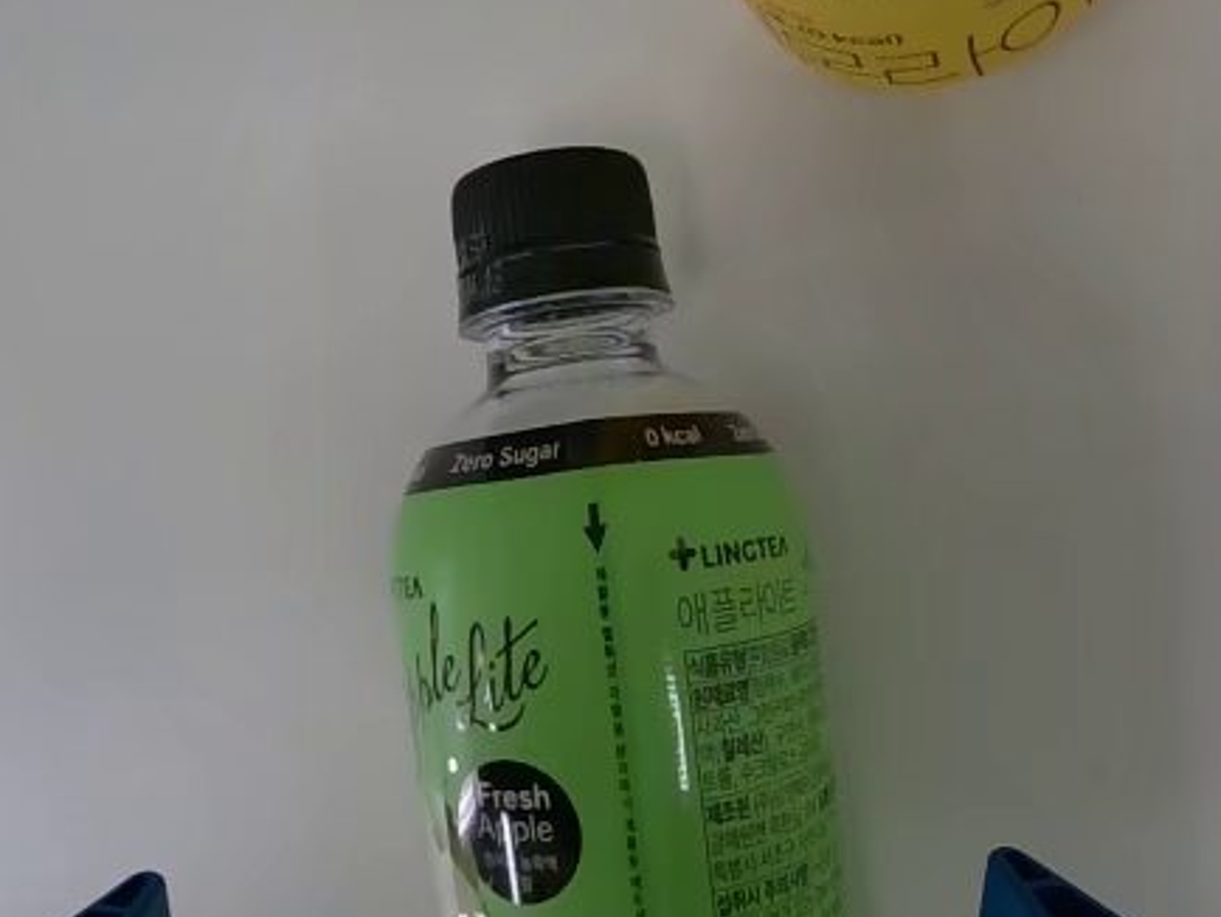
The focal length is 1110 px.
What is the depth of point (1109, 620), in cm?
17.3
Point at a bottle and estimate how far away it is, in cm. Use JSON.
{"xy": [609, 631], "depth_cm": 14.0}
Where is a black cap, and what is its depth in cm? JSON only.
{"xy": [566, 217], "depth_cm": 15.4}
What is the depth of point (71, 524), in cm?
25.5
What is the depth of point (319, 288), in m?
0.22
